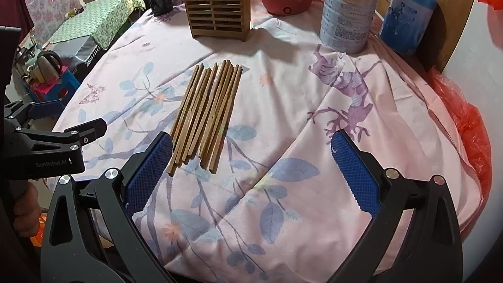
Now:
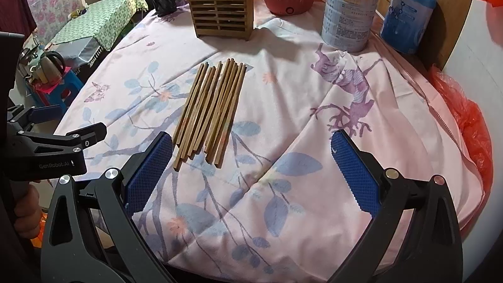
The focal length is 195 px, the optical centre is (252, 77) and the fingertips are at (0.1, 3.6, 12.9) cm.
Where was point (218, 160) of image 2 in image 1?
[213, 165]
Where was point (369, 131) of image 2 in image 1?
[367, 136]
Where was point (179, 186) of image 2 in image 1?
[174, 192]
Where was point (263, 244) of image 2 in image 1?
[258, 251]
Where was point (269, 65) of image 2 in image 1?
[266, 67]
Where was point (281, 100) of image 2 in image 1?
[277, 103]
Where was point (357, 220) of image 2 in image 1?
[355, 225]
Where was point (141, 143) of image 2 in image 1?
[136, 147]
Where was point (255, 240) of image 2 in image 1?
[250, 247]
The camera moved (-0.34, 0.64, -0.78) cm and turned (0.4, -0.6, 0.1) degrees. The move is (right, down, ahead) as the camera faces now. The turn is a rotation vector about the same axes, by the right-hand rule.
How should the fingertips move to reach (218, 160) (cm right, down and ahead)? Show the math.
Same point in image 1: (213, 165)
Lens distortion: small
Corrected for the turn = (213, 165) rotated by (-0.4, 0.6, -0.1) degrees = (215, 167)
Disparity in y = 167 − 160 = 7 px, too small to triangulate
Depth ≈ 24.8 cm
Right of the camera ≈ -4.6 cm
Down from the camera ≈ 11.3 cm
Offset = (right, down, depth) − fingertips = (-4.6, 11.3, 24.8) − (0.1, 3.6, 12.9) = (-4.7, 7.7, 11.9) cm
Would closing now pinch that exact spot? no
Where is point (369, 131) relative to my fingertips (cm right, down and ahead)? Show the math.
Same point in image 1: (367, 136)
Lens distortion: too large to triangulate
Depth ≈ 25.5 cm
Right of the camera ≈ 18.2 cm
Down from the camera ≈ 8.4 cm
Offset = (right, down, depth) − fingertips = (18.2, 8.4, 25.5) − (0.1, 3.6, 12.9) = (18.1, 4.8, 12.6) cm
Would closing now pinch that exact spot? no
